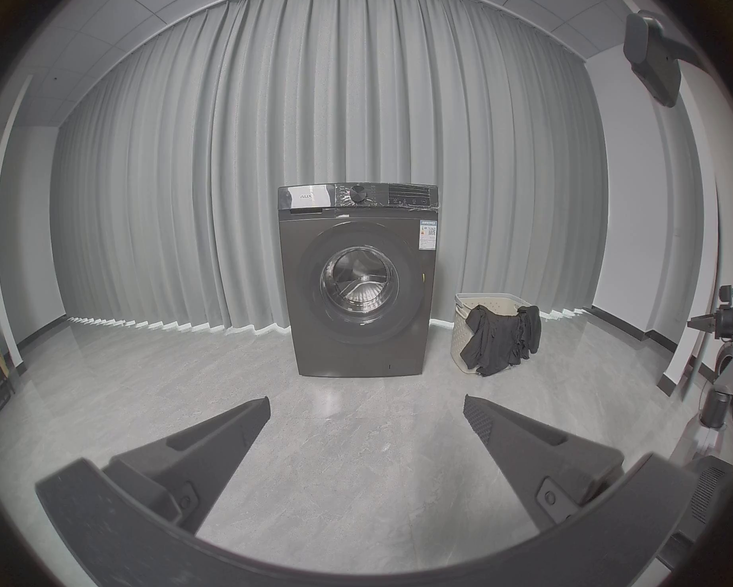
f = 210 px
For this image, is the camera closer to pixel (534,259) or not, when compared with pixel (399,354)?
No.

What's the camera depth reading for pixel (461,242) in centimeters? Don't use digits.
One hundred thirty centimetres.

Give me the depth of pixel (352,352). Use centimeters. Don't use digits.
Ninety centimetres.

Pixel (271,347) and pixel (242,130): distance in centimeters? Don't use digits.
One hundred forty-one centimetres.

